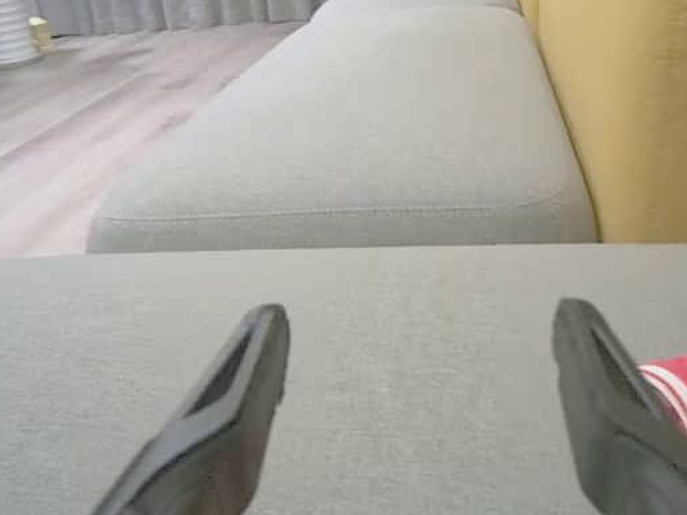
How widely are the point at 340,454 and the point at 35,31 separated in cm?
383.5

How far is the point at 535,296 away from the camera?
411 mm

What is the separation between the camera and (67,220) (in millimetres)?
1610

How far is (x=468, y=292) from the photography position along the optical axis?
423 mm

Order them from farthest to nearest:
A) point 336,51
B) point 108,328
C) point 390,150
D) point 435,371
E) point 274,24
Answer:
point 274,24 > point 336,51 > point 390,150 > point 108,328 > point 435,371

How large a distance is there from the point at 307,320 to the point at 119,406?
0.117 m

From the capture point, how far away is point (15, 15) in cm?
338.5

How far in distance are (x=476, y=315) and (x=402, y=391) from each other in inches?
3.25

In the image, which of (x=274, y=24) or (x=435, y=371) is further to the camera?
(x=274, y=24)

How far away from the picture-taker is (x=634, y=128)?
0.572 metres

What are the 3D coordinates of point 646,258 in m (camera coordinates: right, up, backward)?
(0.218, 0.000, -0.454)

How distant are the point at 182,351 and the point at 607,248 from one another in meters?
0.311

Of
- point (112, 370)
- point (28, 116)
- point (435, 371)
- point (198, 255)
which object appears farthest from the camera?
point (28, 116)

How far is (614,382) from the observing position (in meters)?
0.087

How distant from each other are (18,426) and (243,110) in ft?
2.056

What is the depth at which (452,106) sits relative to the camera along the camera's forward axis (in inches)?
33.04

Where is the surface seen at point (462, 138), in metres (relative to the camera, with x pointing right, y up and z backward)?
(0.136, 0.137, -0.747)

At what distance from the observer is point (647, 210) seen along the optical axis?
1.903 feet

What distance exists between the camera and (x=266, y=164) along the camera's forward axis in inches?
29.40

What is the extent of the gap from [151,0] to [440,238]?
379.9cm

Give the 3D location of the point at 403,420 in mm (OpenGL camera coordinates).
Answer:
(30, -81, -323)

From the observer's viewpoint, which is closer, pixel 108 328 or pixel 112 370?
pixel 112 370

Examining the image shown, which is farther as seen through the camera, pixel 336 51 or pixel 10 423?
pixel 336 51
